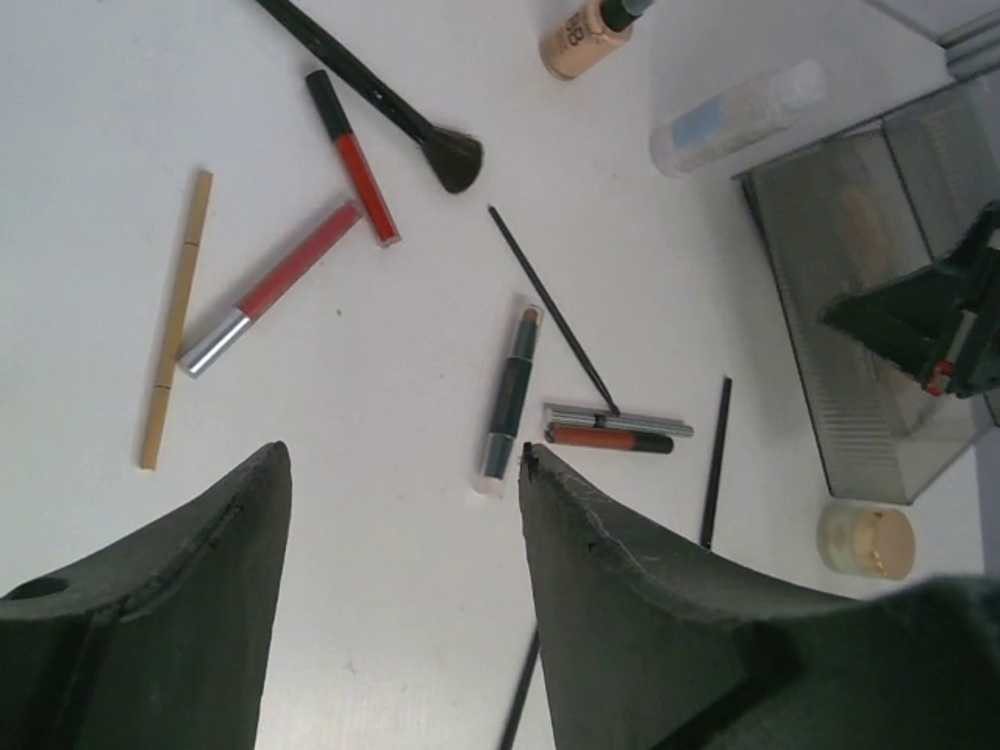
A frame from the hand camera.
TCP lateral offset to the thin black brush @ (450, 149):
2.6 cm to the right
the thin black brush @ (450, 149) depth along approach from the jaw tips:
28.1 cm
